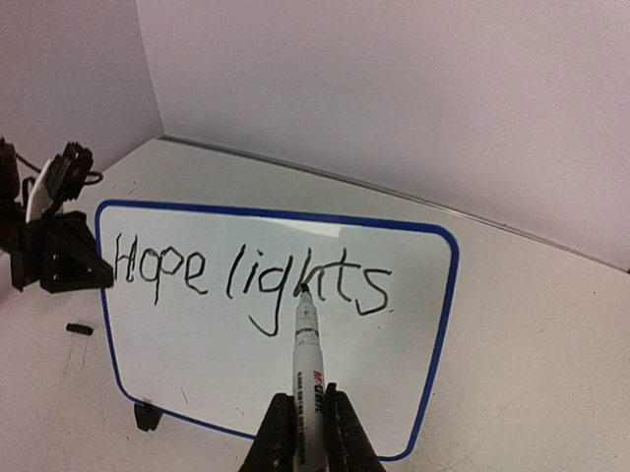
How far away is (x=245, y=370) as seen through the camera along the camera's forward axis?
0.266 m

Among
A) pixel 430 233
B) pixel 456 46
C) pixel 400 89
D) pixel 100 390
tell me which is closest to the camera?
pixel 430 233

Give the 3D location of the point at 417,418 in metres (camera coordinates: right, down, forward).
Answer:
(0.091, 0.151, 0.245)

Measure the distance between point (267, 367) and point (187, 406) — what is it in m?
0.104

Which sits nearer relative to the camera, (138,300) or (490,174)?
(138,300)

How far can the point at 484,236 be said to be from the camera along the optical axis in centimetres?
50.2

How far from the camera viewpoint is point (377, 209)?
558 millimetres

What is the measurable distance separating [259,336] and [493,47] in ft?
1.539

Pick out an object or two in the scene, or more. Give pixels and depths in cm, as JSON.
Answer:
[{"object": "marker", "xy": [308, 354], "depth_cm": 10.4}]

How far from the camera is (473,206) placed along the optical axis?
556 millimetres

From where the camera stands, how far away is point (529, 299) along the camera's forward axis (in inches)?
15.93

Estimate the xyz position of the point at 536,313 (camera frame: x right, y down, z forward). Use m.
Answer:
(0.314, 0.105, 0.386)

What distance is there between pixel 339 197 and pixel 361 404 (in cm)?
39.5

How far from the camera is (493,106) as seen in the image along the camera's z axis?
1.412 ft

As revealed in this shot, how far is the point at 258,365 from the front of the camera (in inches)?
10.35

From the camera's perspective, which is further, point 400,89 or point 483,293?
point 400,89

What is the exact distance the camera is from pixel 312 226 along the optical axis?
0.238 meters

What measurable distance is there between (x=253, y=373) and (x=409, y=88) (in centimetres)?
45.8
